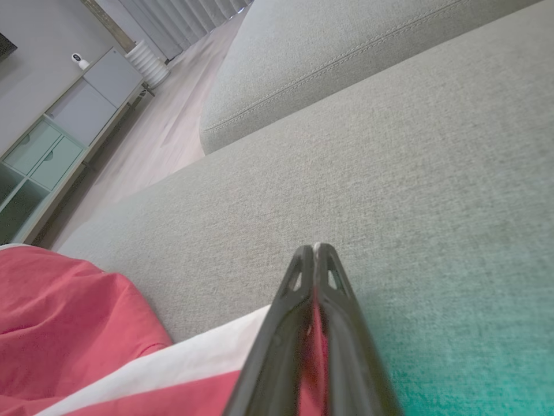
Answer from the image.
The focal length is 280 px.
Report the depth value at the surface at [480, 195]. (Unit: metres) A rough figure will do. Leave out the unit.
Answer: 0.10
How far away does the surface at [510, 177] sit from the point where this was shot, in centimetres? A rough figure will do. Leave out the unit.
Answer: 10
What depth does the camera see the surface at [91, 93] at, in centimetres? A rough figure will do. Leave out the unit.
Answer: 241
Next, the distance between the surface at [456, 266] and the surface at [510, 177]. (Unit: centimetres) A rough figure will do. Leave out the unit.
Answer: 4
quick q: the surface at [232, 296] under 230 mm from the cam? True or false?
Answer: true
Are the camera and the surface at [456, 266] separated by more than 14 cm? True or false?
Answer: false
